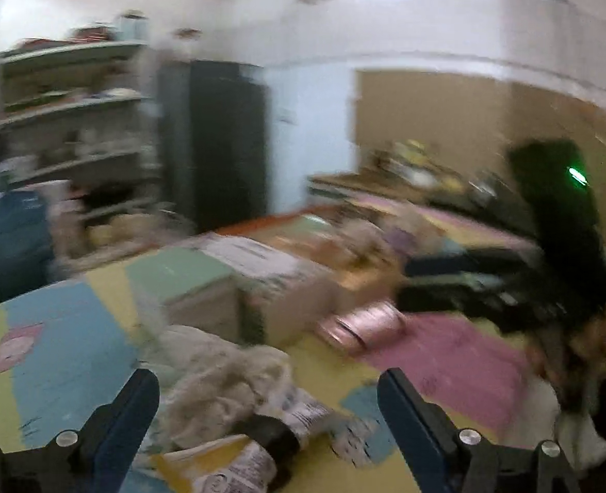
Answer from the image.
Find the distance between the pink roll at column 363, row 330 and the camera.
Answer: 25.7 cm
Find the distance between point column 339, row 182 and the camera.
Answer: 140.7 cm
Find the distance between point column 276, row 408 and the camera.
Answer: 16.1 cm
